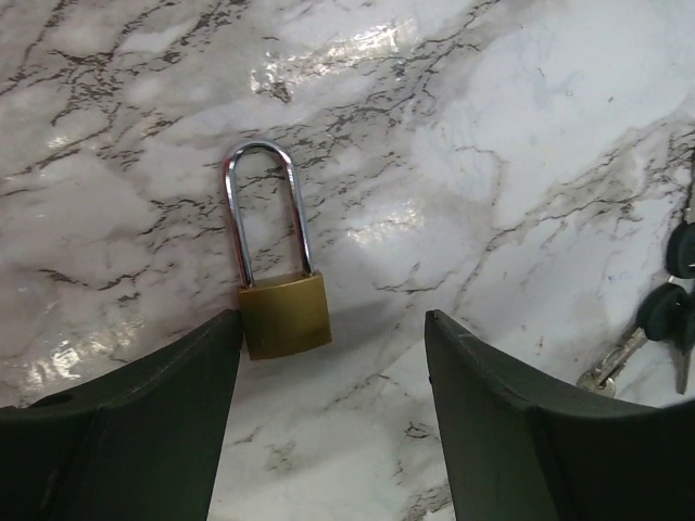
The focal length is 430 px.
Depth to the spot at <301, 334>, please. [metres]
~0.149 metres
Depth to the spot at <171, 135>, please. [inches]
~5.2 inches
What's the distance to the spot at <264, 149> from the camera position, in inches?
~5.5 inches
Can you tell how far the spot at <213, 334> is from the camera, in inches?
~4.7 inches
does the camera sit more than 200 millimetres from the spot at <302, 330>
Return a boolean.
false
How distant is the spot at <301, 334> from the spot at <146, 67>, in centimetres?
~9.6 centimetres
